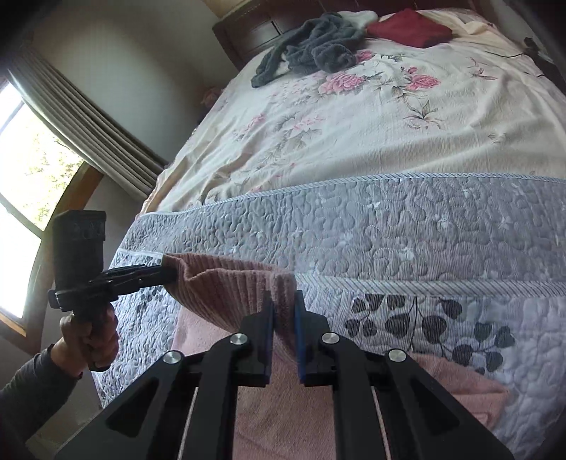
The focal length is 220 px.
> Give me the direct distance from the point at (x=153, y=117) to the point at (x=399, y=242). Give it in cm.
170.7
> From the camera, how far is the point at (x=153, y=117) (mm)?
1192
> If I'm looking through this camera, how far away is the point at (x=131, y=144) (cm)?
106.2
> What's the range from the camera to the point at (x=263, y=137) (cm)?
55.3
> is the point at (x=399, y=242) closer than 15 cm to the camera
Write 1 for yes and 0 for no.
0
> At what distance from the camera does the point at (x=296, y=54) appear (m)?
0.638
